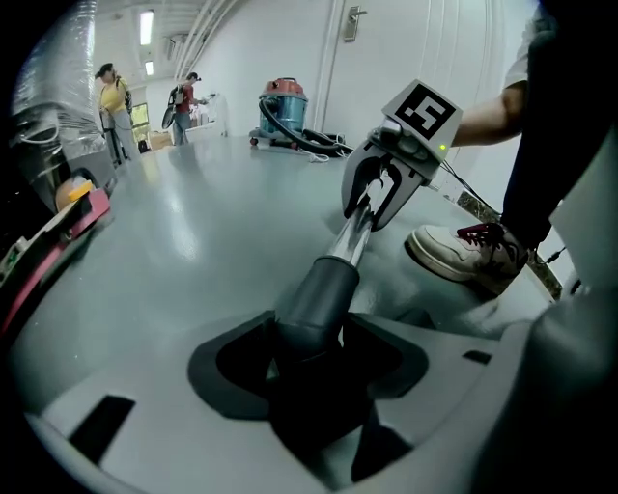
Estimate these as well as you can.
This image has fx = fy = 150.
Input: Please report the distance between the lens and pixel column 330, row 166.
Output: ~58.7 cm
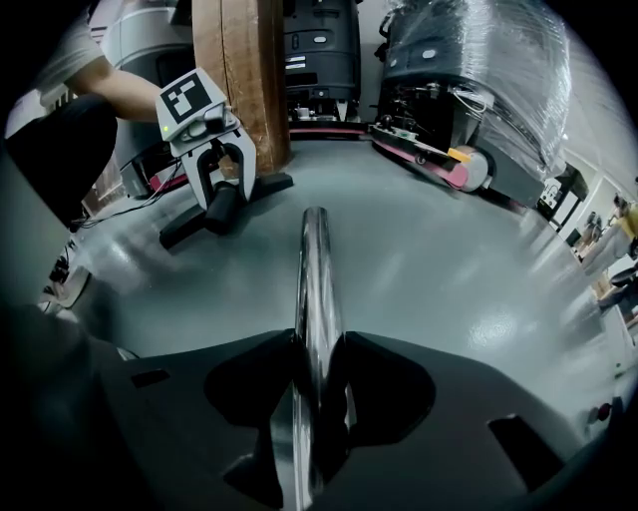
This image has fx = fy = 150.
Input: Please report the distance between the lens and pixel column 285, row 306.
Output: ~13.7 cm
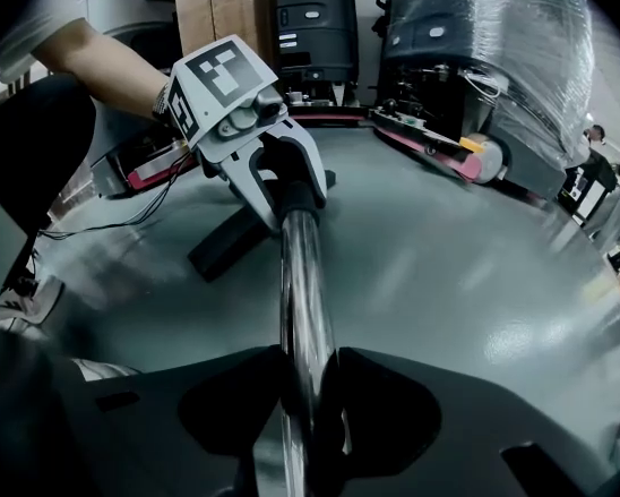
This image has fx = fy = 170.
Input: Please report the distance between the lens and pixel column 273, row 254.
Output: ~19.7 cm
